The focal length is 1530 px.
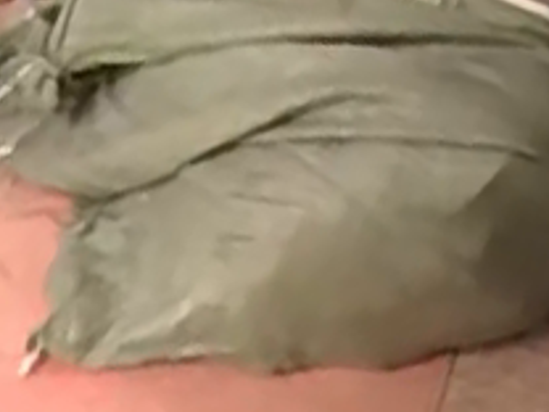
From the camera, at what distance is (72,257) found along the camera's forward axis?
143.6 cm

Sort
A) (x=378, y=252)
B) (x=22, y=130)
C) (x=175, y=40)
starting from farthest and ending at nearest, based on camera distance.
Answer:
(x=22, y=130)
(x=175, y=40)
(x=378, y=252)

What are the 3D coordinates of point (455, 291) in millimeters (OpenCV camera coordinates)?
(159, 76, 1346)

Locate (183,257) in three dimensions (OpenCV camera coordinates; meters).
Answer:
(-0.081, 0.046, 1.373)

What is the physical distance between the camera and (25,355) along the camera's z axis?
1.36 meters

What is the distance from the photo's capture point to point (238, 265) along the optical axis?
135.6cm

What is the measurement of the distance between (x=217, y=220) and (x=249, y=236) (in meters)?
0.03

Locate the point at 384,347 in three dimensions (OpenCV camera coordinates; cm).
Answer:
(9.8, 12.6, 137.3)

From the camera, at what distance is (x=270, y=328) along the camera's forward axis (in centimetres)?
136.6

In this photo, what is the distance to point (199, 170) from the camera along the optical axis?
1361 millimetres

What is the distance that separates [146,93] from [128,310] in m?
0.20

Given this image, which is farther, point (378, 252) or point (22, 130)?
point (22, 130)

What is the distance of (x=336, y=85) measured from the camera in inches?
51.64

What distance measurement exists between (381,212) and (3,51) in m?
0.69

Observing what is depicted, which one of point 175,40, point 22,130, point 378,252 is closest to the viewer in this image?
point 378,252

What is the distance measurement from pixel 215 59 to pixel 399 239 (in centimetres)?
23.1

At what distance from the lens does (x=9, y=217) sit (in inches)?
61.57

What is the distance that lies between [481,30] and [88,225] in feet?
1.39

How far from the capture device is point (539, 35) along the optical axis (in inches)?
54.56

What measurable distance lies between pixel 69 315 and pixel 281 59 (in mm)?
308

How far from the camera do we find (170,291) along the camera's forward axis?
4.540ft
